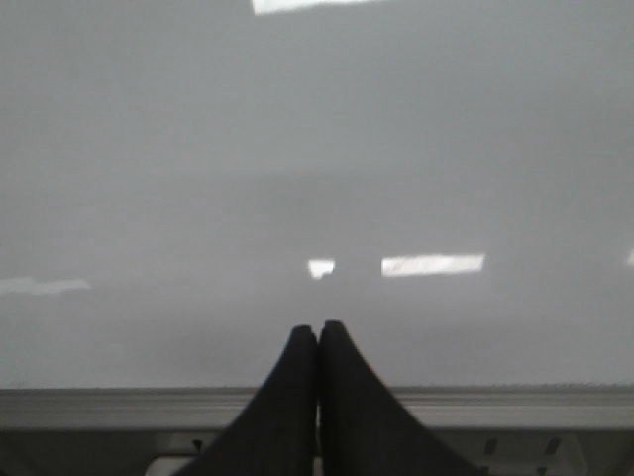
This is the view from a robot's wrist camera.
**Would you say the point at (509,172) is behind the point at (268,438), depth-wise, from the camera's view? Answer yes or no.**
yes

